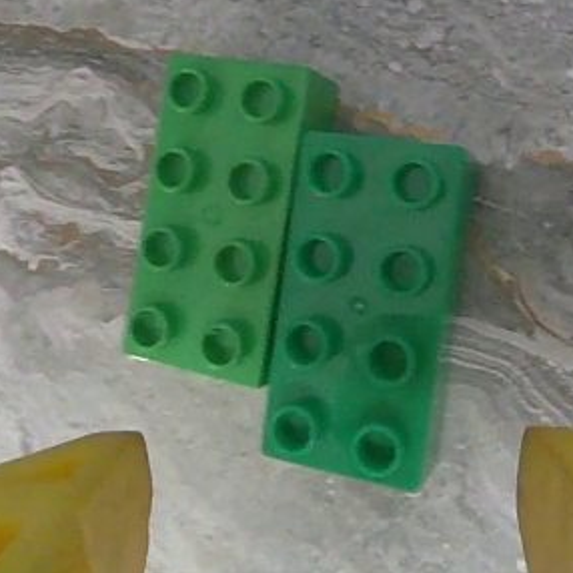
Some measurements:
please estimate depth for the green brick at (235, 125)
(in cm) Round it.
16 cm, roughly.
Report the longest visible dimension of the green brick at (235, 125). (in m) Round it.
It's about 0.06 m long.
